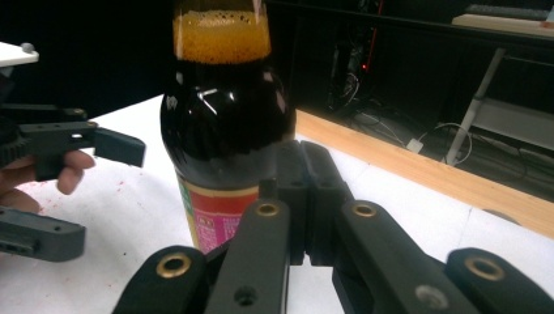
Please report the distance between the lens and the bottle seen at x=222, y=131. Use inches. No need to be exact.
About 4 inches from the camera.
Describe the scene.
A glass bottle of dark, foamy liquid stands on a white surface with a wooden edge. Black gripper jaws are in front of it, and a hand is partly visible beside another dark gripper-like device on the left. The background is dark, with some cables and a small red light.
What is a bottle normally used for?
Holding liquids
Say which is more distant from the camera: the spot at x=520, y=123 or the spot at x=318, y=240.
The spot at x=520, y=123 is more distant.
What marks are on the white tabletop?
Small reddish specks
